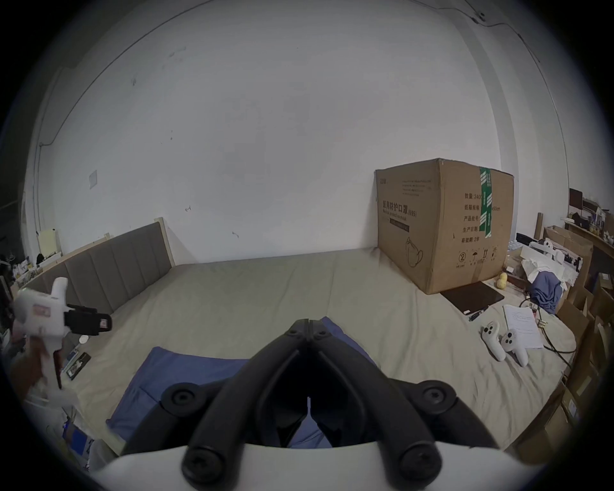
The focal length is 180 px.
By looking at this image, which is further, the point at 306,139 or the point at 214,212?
the point at 214,212

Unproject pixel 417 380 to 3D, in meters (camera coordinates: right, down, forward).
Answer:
(0.246, 0.300, 0.282)

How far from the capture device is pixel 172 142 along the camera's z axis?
0.922 m

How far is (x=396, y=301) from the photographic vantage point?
22.83 inches

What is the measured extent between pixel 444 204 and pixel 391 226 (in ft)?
1.394

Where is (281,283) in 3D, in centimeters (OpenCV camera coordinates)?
(-11.1, 16.9, 79.8)

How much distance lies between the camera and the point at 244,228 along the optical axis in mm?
1123

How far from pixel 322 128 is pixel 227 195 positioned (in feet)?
2.334

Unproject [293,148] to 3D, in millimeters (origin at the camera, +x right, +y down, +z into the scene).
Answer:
(-78, -570, 972)

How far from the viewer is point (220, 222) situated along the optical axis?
1.111 metres

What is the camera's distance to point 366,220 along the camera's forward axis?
3.631 ft

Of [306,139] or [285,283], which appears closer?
[285,283]

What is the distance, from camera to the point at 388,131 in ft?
2.999

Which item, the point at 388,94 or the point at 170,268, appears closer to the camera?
the point at 388,94

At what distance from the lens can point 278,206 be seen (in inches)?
42.52

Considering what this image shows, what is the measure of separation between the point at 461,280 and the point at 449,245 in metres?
0.201

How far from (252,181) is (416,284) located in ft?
3.400

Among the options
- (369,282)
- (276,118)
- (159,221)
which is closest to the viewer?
(369,282)

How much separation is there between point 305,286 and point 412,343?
0.473 meters

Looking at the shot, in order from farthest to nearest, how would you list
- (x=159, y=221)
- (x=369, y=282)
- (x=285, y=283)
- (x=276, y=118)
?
(x=159, y=221)
(x=276, y=118)
(x=285, y=283)
(x=369, y=282)

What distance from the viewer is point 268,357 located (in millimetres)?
72

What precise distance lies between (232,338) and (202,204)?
0.938m

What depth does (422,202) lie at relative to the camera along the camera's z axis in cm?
58.9
